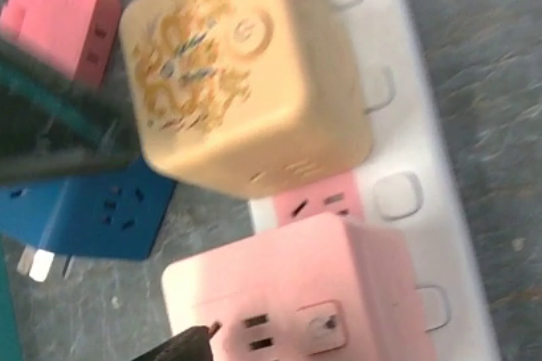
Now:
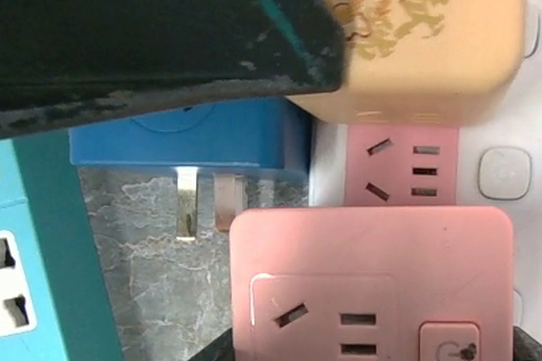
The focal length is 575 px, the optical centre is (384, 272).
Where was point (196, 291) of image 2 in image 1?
[71, 323]
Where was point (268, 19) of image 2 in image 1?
moved
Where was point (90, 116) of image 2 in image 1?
moved
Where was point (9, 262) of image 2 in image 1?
out of view
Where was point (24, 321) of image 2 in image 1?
out of view
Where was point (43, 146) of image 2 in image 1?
out of view
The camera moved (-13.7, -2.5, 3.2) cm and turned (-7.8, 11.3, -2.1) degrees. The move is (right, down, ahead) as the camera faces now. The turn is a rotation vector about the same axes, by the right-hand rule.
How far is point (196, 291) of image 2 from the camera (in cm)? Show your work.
In image 1: (71, 323)
Lens distortion: small
Without the rotation = (71, 323) rotated by (7.8, -11.3, 2.1) degrees = (-96, 231)
Shift in x = -96 - 196 = -292 px
Pixels from centre = -96 - 384 = -480 px
Depth = (focal length · move right - pixels from centre · move ahead) / shift = (575 · (-13.7) - (-480) · 3.2) / (-292) = (-7877.5 - (-1536)) / (-292) = -6341.5 / (-292) = 21.7 cm
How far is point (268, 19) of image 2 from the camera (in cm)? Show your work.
In image 1: it moved, so can't triangulate
Estimated depth ≈ 9.9 cm
